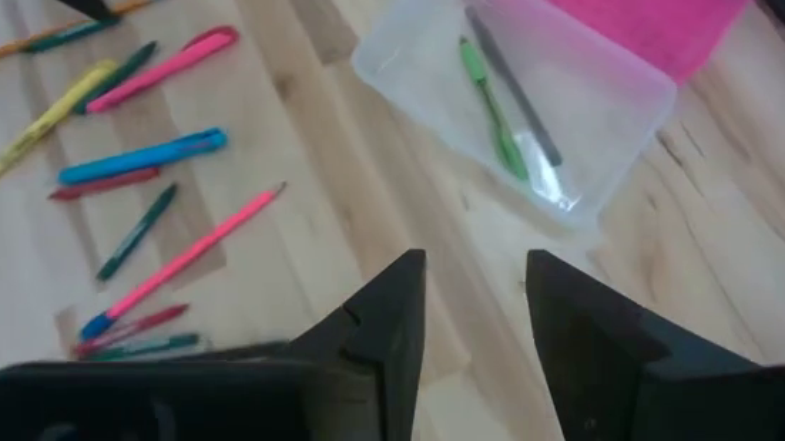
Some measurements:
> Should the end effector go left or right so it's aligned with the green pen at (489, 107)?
right
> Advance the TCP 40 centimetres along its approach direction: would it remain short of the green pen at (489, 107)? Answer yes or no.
No
